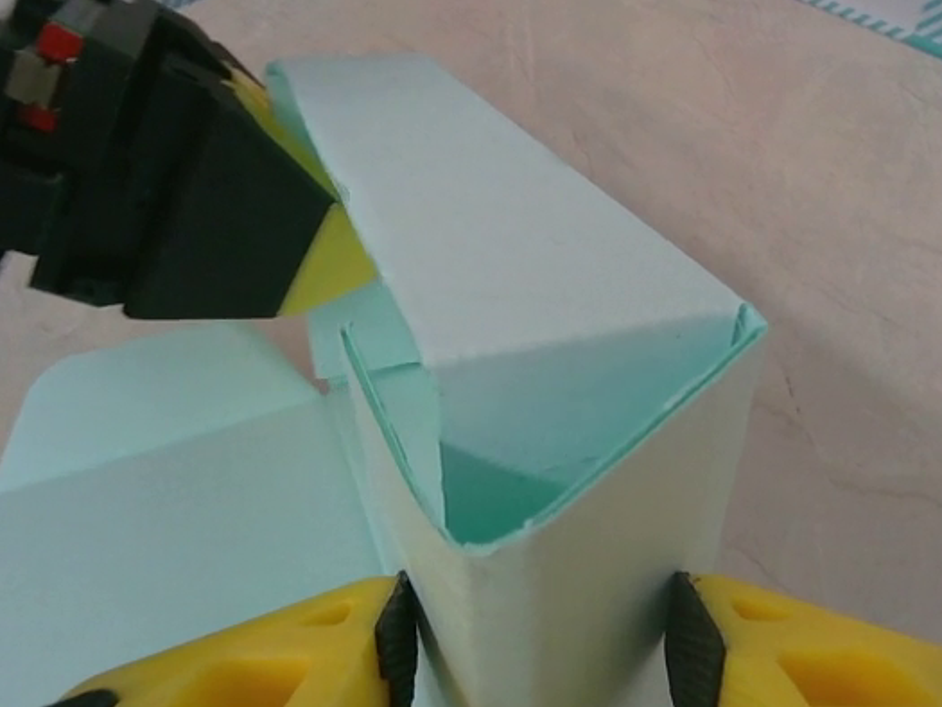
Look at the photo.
Tell me the sideways offset of the paper box @ 524,433 relative to the end effector. Give it in centimetres. Reply in plain English.
Probably 0.2 centimetres to the left.

Would you say the end effector should go up or down, in its camera view, to point directly at the paper box @ 524,433? Reply in plain English.
Shift up, then it points at the paper box @ 524,433.

I'd like the distance from the camera to the paper box @ 524,433. Give it in centimetres. Reply in plain English.
Estimated at 7.9 centimetres.

